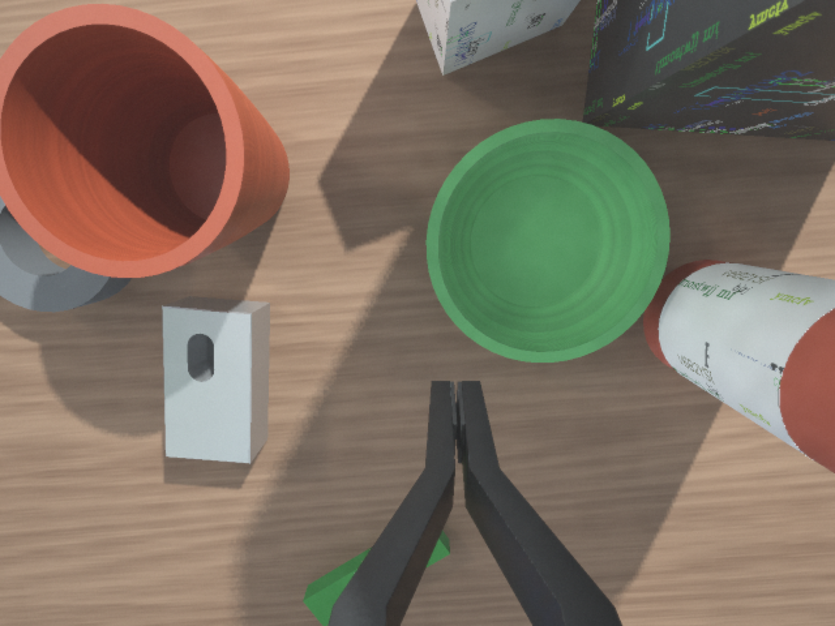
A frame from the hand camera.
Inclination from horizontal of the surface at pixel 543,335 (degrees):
57
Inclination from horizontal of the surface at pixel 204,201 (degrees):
0
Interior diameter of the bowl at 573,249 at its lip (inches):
3.2
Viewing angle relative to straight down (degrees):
11
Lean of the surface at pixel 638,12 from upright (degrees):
0
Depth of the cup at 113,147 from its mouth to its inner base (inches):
2.8
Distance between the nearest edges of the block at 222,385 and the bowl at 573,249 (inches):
2.8
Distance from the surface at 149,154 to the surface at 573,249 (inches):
6.6
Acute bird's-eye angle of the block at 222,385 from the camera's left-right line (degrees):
86
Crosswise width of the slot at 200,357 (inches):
0.4
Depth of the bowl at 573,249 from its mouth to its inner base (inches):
0.8
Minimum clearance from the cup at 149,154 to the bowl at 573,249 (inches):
2.2
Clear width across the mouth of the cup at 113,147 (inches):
2.3
